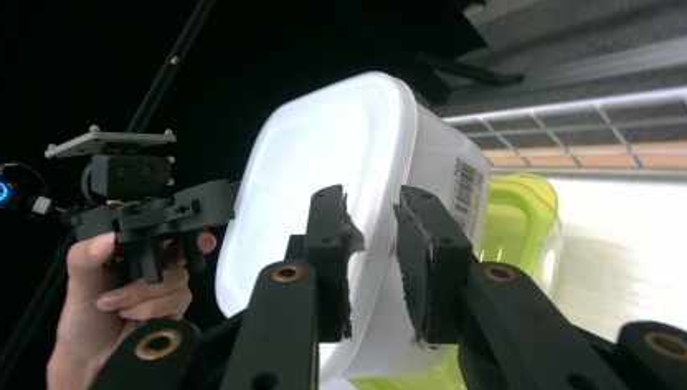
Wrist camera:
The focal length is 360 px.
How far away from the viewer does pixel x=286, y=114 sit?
I'd estimate 19.0 cm.
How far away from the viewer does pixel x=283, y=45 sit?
I'd estimate 119.5 cm.
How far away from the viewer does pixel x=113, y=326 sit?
I'd estimate 25.1 cm.
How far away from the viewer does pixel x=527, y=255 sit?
I'd estimate 13.6 cm.
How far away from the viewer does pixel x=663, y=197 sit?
I'd estimate 15.1 cm.
